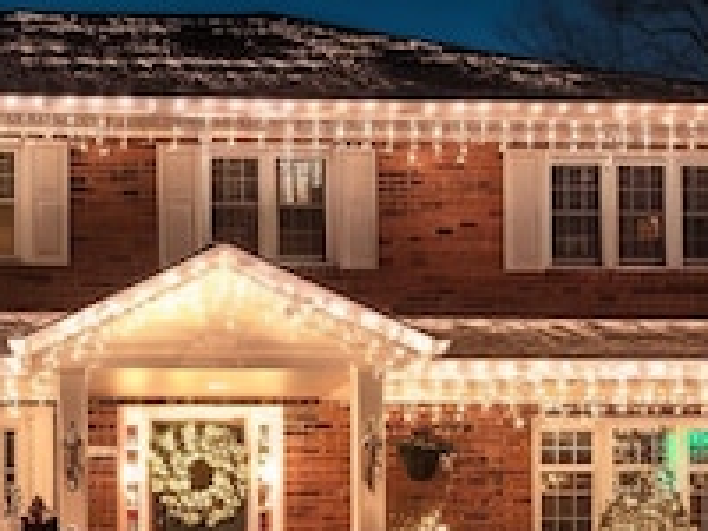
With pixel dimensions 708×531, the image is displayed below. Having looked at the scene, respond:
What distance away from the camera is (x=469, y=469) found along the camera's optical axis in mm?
18551

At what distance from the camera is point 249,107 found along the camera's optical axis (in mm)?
18225

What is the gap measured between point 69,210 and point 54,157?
1.90 feet

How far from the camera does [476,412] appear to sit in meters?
18.6

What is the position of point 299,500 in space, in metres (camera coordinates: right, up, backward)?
(-0.56, -2.45, -17.95)

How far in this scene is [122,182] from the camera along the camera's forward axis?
60.0 feet

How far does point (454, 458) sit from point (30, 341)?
211 inches

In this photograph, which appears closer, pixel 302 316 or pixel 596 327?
pixel 302 316

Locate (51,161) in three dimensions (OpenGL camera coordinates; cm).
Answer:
(-319, 112, -1808)

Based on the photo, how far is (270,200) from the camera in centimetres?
1860

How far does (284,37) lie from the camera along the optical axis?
21578mm

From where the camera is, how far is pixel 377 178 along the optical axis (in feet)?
61.8

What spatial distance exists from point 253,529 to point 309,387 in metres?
1.62

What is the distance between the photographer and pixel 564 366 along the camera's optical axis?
1689 centimetres

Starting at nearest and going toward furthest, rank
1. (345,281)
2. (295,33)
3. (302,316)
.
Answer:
(302,316), (345,281), (295,33)

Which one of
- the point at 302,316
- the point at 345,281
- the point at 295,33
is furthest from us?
the point at 295,33

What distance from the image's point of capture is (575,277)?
19.3 m

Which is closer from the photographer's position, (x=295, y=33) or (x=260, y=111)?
(x=260, y=111)

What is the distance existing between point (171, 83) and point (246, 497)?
457cm

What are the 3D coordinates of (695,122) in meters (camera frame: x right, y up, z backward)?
(3.60, 1.51, -19.33)

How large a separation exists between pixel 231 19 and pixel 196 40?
1623 millimetres

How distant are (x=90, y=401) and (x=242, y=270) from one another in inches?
131
